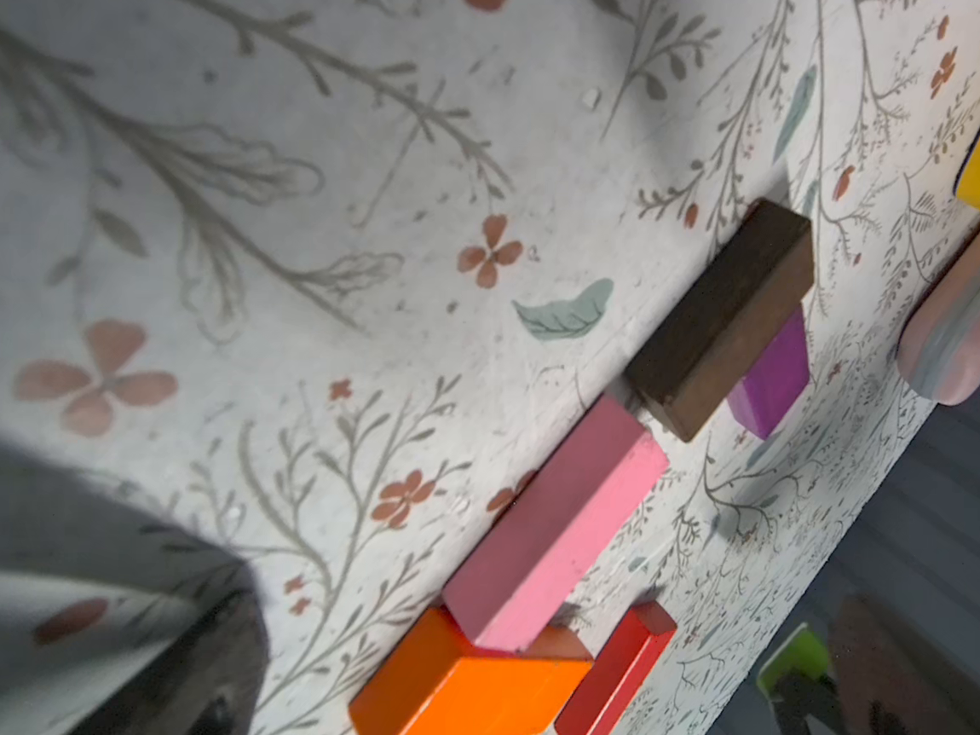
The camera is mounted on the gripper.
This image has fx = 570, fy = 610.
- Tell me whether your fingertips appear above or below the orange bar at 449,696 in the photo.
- In the photo, the fingertips are above the orange bar at 449,696.
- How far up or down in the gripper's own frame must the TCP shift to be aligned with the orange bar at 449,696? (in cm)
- The up/down move of the end effector in its own frame that lines it up with the orange bar at 449,696 is 4.8 centimetres down.
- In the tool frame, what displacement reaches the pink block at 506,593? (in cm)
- Move the gripper 1.1 centimetres to the left, 2.7 centimetres down and 2.6 centimetres forward.
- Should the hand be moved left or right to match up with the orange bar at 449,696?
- The orange bar at 449,696? left.
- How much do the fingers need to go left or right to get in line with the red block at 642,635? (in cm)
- 3.7 centimetres to the right.
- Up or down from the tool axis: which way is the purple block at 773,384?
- The gripper should go down.
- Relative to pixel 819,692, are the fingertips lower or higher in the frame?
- In the frame, the fingertips appear higher than pixel 819,692.
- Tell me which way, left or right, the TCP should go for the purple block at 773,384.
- Right!
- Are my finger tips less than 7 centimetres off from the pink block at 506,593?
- yes
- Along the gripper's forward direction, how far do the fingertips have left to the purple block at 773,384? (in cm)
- I'd say 9.3 centimetres.
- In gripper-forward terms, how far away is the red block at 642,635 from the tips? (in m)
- 0.092 metres along the approach axis.
